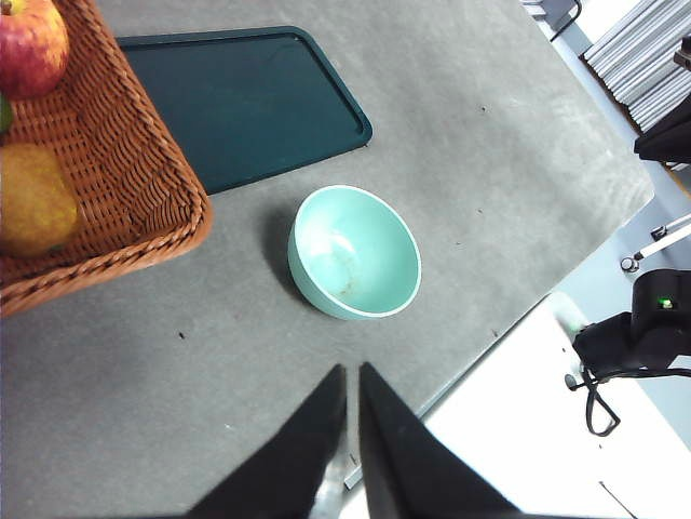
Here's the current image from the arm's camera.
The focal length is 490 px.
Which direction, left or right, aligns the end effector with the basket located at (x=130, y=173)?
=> left
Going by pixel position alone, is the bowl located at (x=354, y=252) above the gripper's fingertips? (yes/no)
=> Yes
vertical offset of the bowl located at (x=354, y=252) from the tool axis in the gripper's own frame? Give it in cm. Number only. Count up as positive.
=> -8.7
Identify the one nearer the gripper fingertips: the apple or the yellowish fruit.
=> yellowish fruit
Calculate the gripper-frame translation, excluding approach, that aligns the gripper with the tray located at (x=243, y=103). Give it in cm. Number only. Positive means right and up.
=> (-10.9, 4.6)
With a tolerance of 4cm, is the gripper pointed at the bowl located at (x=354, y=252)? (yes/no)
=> No
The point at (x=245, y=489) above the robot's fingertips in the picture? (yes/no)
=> No
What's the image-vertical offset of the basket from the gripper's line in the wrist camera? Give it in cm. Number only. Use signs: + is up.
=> 0.5
